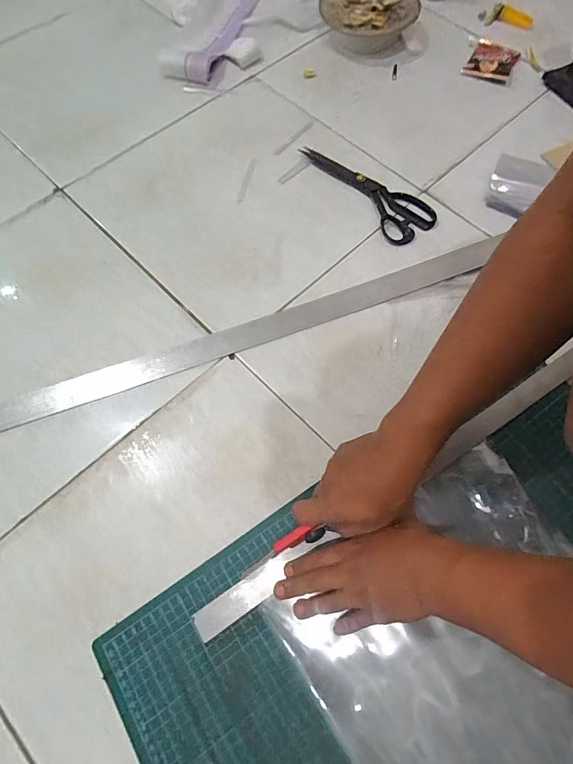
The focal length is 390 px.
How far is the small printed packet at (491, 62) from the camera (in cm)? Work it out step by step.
Edges: (470, 54), (513, 71)
Real size across the line of sight ≈ 8.4 cm
Apparent size = √((513 − 470)² + (71 − 54)²) = 46 px
Depth = focal length × real size ÷ apparent size = 390 × 8.4 ÷ 46 = 71.2 cm
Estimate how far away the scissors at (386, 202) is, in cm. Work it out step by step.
Edges: (305, 147), (403, 246)
Real size across the line of sight ≈ 21.7 cm
Apparent size = √((403 − 305)² + (246 − 147)²) = 139 px
Depth = focal length × real size ÷ apparent size = 390 × 21.7 ÷ 139 = 60.9 cm
